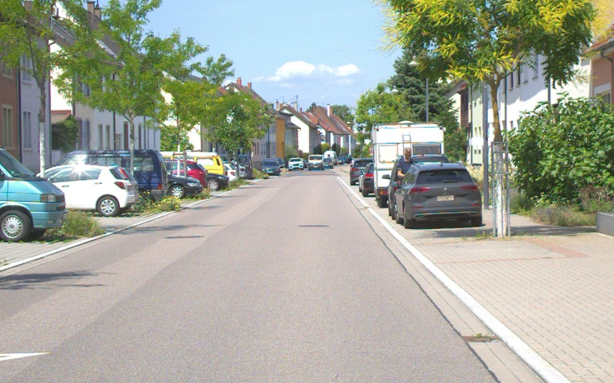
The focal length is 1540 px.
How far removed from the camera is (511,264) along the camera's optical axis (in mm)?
21891

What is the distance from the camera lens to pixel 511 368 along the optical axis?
11.5m

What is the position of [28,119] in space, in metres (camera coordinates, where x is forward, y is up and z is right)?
(63.79, 2.97, -11.51)

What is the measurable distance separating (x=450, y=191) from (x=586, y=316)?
18908 millimetres

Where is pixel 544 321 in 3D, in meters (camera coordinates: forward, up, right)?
(14.51, -1.22, 2.23)

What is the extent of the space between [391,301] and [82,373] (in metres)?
6.17

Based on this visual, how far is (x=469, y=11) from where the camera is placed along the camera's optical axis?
1077 inches

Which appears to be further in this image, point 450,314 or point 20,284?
point 20,284

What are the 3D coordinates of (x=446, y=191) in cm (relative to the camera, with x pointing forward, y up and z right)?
(3367, -1, 306)

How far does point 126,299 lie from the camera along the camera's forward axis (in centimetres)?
1766

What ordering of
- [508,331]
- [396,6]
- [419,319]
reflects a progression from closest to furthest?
1. [508,331]
2. [419,319]
3. [396,6]

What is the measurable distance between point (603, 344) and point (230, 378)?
133 inches

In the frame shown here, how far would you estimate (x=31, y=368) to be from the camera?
11.8 m

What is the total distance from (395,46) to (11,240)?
9065 millimetres

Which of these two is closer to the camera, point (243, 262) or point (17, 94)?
point (243, 262)

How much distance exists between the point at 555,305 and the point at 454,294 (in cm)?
205

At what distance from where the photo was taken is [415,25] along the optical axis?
27601 mm

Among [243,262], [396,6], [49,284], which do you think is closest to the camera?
[49,284]

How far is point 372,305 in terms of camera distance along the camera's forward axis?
649 inches

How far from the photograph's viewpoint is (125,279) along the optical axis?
20.9m

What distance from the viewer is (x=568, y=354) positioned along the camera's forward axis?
1209cm

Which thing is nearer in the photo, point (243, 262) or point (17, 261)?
point (243, 262)

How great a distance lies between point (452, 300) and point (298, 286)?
257 cm
